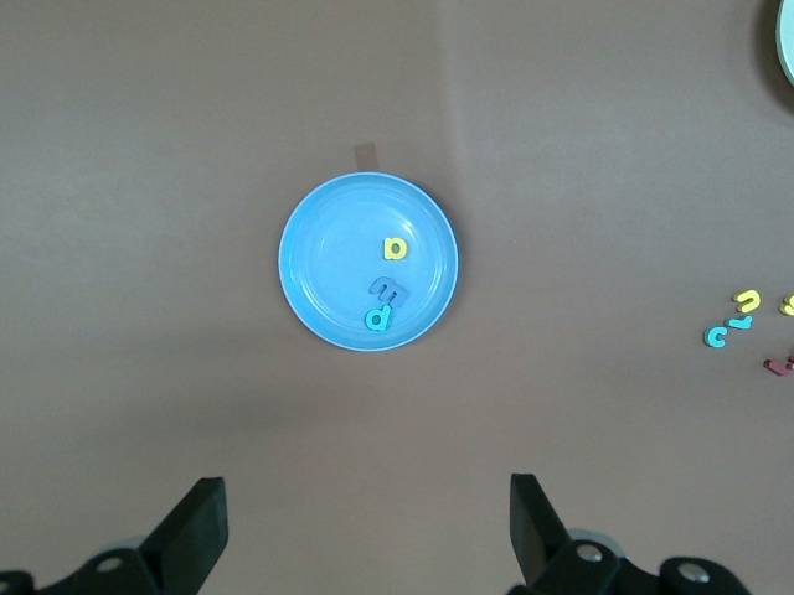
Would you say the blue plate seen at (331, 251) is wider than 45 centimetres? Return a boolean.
False
